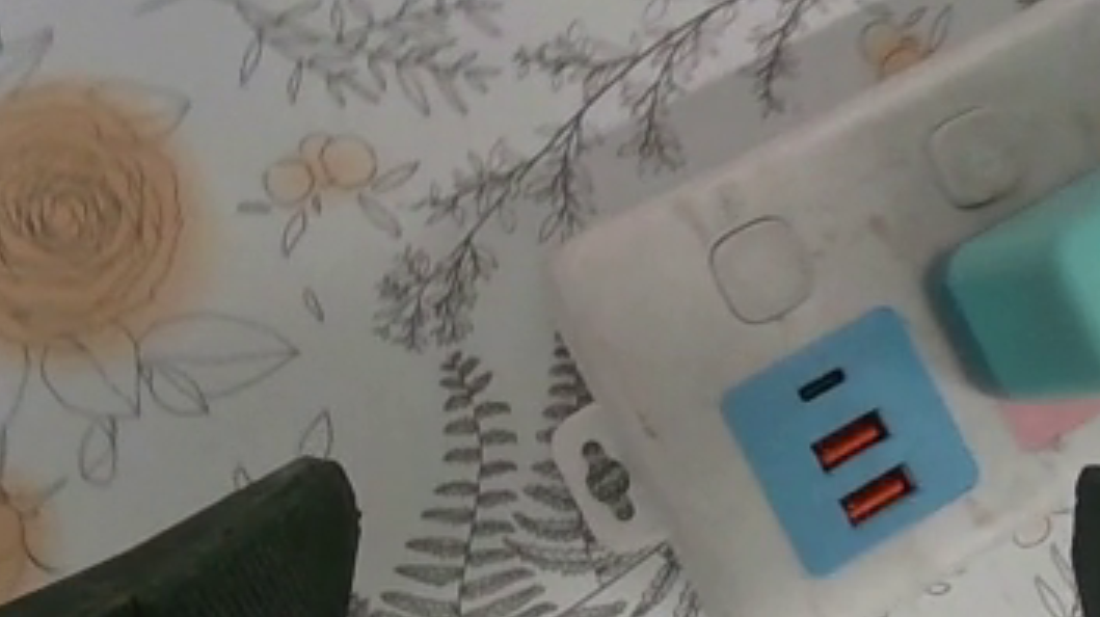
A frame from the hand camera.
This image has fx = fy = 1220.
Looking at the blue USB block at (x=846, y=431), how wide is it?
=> 1.3 in
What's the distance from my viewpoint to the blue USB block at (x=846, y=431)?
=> 7.8 in
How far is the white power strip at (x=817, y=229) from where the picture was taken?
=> 7.8 in
